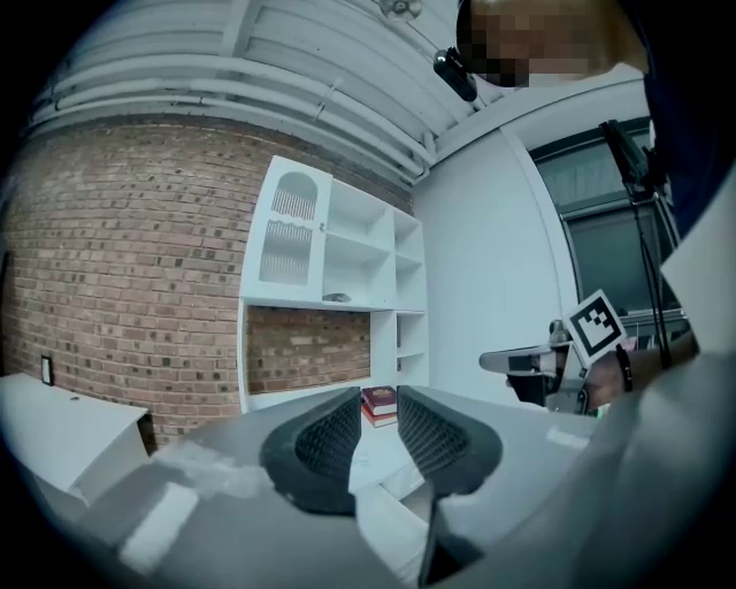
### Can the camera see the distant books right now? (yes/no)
Yes

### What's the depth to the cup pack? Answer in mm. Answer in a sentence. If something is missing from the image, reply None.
None

